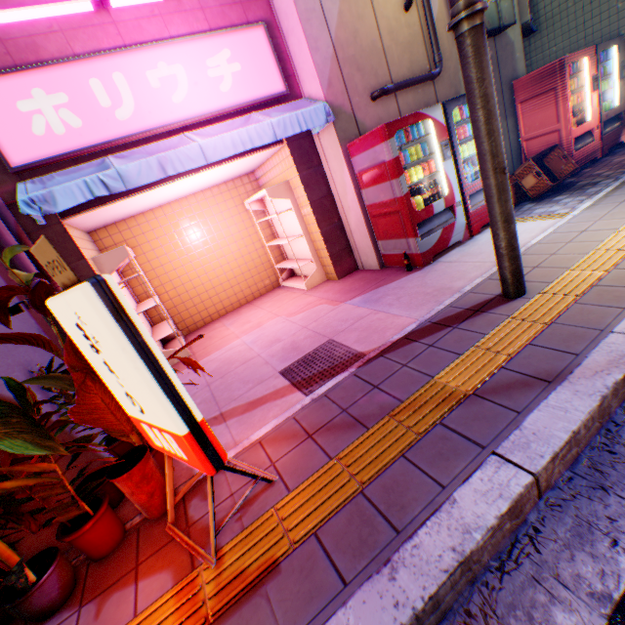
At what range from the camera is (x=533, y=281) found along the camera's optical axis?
3.25m

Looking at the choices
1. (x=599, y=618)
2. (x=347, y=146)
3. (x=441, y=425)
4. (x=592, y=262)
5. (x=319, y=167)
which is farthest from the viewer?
(x=319, y=167)

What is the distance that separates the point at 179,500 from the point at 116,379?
3.92ft

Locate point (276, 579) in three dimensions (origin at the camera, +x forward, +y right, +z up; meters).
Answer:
(1.61, -0.18, -1.38)

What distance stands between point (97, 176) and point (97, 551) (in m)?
3.54

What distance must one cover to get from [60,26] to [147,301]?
3821 millimetres

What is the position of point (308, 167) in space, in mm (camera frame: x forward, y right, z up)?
(5359, -75, 2487)

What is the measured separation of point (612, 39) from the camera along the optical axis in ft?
20.3

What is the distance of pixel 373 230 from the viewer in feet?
17.5

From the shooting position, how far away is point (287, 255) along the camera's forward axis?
7.26 m

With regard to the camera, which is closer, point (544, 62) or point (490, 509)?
point (490, 509)

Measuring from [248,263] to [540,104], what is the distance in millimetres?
6665

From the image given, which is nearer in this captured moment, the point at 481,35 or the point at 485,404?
the point at 485,404

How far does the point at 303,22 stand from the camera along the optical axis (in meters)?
4.35

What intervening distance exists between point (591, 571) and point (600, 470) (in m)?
0.54

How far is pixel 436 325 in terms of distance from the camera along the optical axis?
3.21 metres

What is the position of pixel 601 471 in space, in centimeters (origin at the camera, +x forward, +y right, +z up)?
(167, 154, -85)

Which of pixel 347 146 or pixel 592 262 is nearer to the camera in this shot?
pixel 592 262

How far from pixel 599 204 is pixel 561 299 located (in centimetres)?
284

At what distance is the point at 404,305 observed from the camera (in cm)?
392

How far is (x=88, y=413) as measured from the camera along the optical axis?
216 centimetres

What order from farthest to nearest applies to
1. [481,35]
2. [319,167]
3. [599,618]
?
1. [319,167]
2. [481,35]
3. [599,618]

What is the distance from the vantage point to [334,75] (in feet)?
15.3
